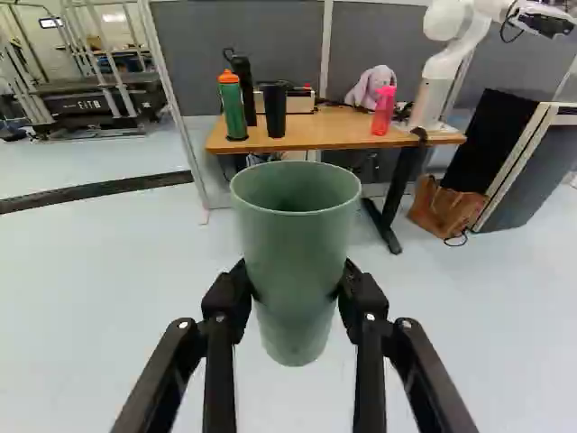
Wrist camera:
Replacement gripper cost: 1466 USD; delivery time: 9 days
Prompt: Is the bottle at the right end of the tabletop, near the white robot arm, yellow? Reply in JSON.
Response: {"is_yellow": false, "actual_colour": "pink"}

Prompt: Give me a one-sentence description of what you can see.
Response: My gripper is holding a green, tapered container above a pale floor, with a wooden-topped table carrying bottles and part of a white robot arm in the background.

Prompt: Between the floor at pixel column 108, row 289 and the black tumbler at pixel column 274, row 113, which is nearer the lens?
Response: The black tumbler.

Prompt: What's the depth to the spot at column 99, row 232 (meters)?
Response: 1.400 m.

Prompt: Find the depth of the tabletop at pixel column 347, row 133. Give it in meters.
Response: 0.908 m.

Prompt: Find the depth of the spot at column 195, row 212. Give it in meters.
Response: 1.572 m.

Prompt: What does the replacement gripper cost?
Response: The replacement gripper costs 1466 USD.

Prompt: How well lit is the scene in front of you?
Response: It is brightly lit, with the pale floor looking almost white.

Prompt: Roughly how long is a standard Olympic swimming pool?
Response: An Olympic swimming pool is 50 metres long.

